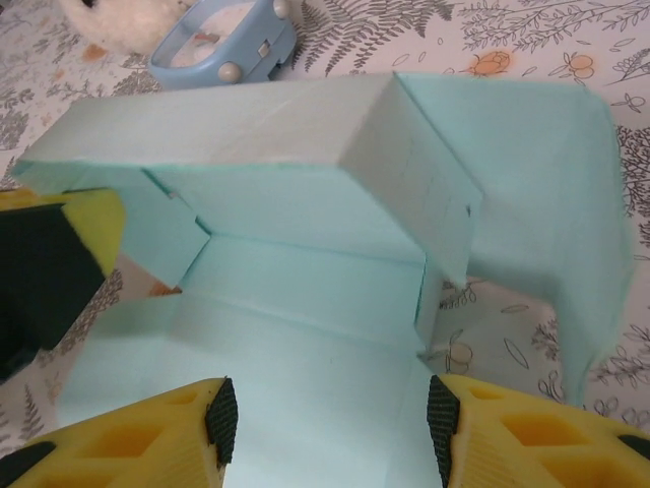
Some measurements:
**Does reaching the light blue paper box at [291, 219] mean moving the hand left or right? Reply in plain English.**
To line up with the light blue paper box at [291, 219], the gripper must shift left.

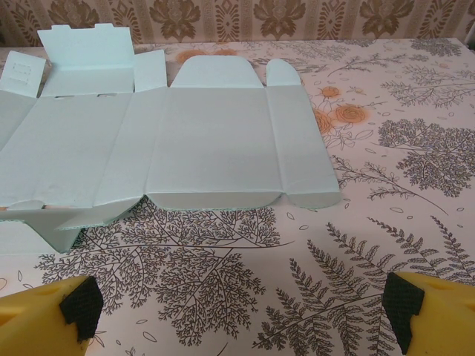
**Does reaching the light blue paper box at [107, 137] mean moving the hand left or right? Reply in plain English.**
To line up with the light blue paper box at [107, 137], the gripper must shift left.

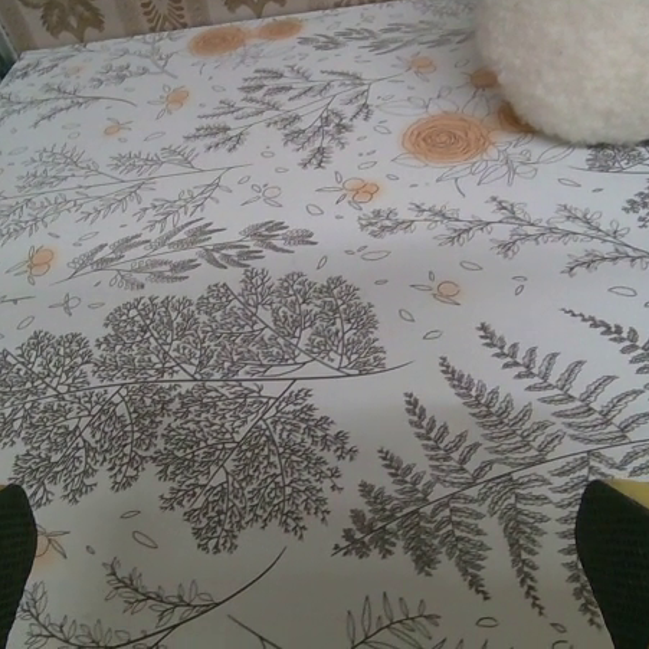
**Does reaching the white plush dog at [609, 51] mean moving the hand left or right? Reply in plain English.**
To line up with the white plush dog at [609, 51], the gripper must shift right.

